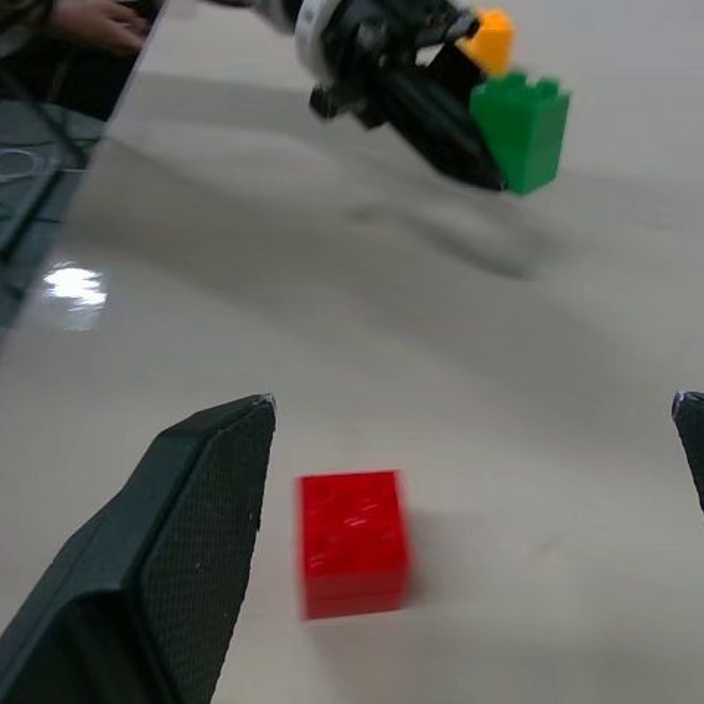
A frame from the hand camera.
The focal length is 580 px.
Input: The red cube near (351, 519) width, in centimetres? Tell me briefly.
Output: The red cube near (351, 519) measures 3.0 cm across.
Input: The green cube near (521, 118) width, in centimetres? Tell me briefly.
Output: The green cube near (521, 118) measures 3.8 cm across.
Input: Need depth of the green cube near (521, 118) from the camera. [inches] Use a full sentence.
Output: The range from the camera to the green cube near (521, 118) is 9.5 in.
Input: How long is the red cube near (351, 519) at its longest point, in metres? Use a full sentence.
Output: A ruler laid along the red cube near (351, 519) would read about 0.043 m.
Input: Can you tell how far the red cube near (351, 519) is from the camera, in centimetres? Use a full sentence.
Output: The red cube near (351, 519) is at a depth of 16.5 cm.
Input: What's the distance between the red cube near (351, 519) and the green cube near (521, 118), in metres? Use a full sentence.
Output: The 3D distance between the red cube near (351, 519) and the green cube near (521, 118) comes to 0.177 m.
